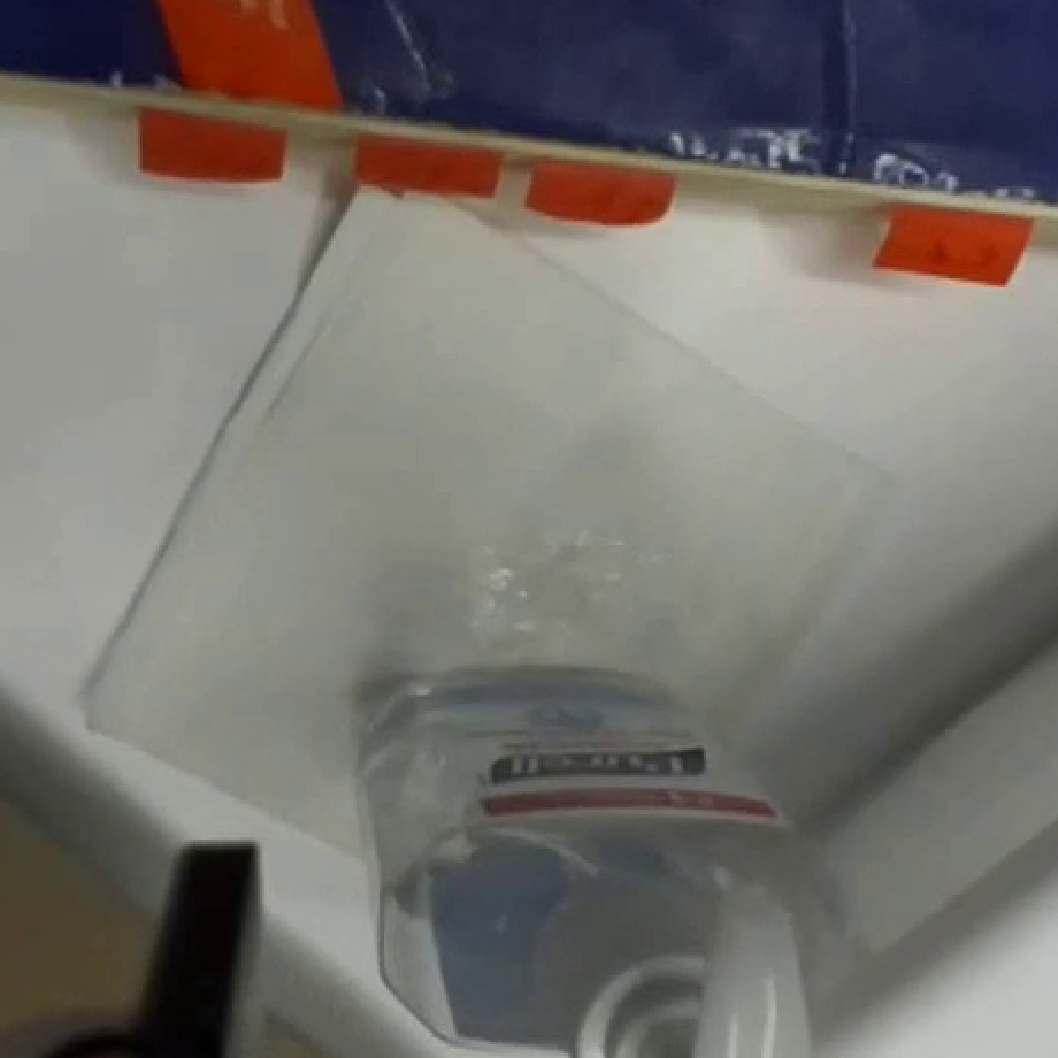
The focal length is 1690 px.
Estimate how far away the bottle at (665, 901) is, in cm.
25.2
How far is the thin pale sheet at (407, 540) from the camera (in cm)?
35.2
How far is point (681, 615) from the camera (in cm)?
34.8
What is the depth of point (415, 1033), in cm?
37.1
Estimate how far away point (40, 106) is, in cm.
30.5
